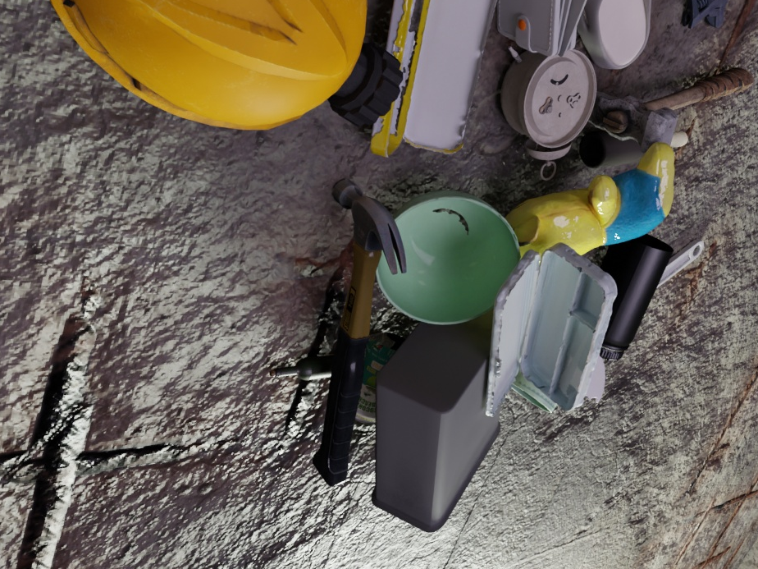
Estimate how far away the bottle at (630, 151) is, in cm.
97.7
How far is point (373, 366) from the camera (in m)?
0.850
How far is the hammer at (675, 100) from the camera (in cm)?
95.4
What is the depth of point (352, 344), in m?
0.757
